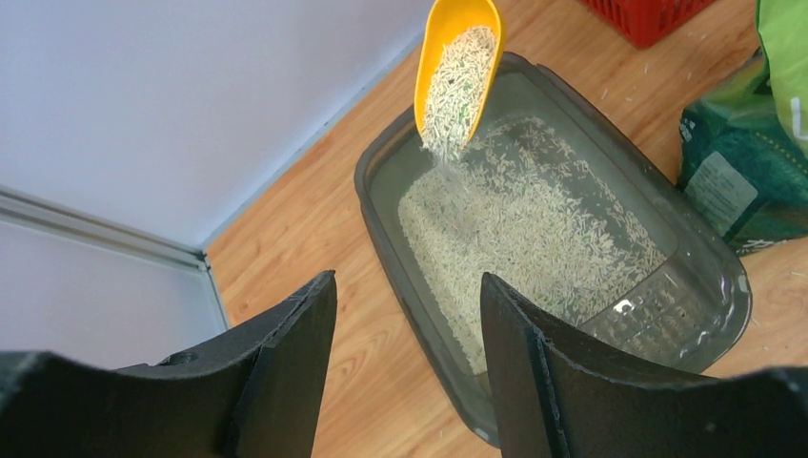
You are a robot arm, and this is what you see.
Would the gripper have to move left or right to meet the bag at <741, 181>?
Options: left | right

right

How much reach is still needed along the approach axis to get level with the bag at <741, 181>?
Options: 15.7 inches | 9.1 inches | 3.1 inches | 5.3 inches

5.3 inches

